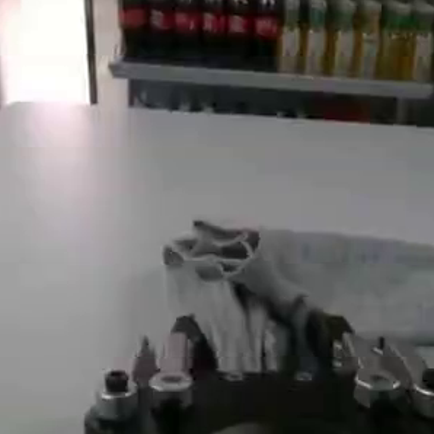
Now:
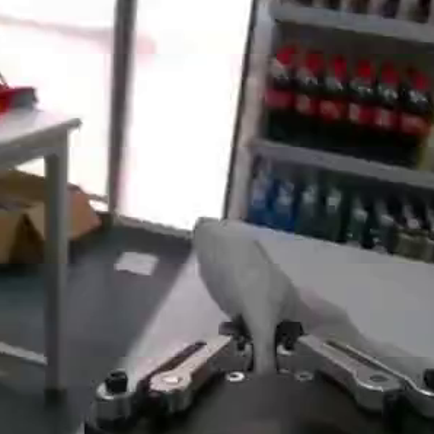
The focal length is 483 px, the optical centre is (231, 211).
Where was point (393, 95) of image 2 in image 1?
[243, 1]
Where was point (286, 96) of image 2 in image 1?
[140, 14]
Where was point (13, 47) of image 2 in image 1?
out of view
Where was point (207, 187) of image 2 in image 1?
hidden
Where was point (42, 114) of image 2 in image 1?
out of view
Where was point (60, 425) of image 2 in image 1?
out of view
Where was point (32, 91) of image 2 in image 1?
out of view
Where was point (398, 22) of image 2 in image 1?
out of view
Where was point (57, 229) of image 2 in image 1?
out of view
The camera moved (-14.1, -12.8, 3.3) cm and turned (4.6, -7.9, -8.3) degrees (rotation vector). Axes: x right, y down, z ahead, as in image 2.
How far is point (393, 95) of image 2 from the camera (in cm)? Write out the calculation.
Same point in image 1: (243, 1)
Lens distortion: small
Corrected for the turn = (243, 1) rotated by (-4.6, 7.9, 8.3) degrees = (336, 51)
Shift in x = 336 - 393 = -57 px
Pixels from centre = 336 - 231 = 105 px
Depth = (focal length · move right - pixels from centre · move ahead) / shift = (483 · (-14.1) - 105 · 3.3) / (-57) = (-6810.3 - 346.5) / (-57) = -7156.8 / (-57) = 125.6 cm
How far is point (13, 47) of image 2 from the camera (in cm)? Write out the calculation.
Same point in image 1: out of view, so can't triangulate
Estimated depth ≈ 206.6 cm
